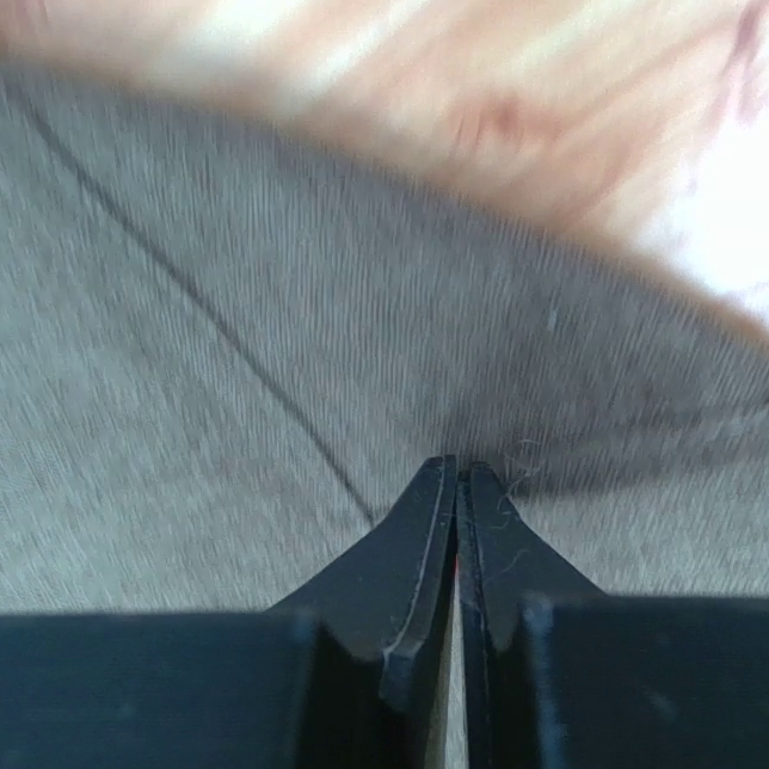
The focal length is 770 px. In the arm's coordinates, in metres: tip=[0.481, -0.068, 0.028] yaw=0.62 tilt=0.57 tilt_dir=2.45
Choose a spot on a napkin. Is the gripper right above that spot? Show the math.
Napkin: pixel (63, 374)
Where the gripper would land: (460, 461)
Error right in the picture ≈ -0.086 m
Error up in the picture ≈ 0.014 m
Picture right, in the arm's axes = (cos(yaw), sin(yaw)) = (cos(0.62), sin(0.62)) = (0.814, 0.581)
Picture up, in the arm's axes = (-sin(yaw), cos(yaw)) = (-0.581, 0.814)
Move = error right × picture right + error up × picture up = -0.086 × (0.814, 0.581) + 0.014 × (-0.581, 0.814) = (-0.078, -0.039) m
Goal = tip + move = (0.481, -0.068) + (-0.078, -0.039) = (0.403, -0.107) m
Distance to move = √((-0.078)² + (-0.039)²) = 0.087 m
Lined up (within 0.02 m)? 0.087 ≥ 0.02, so no
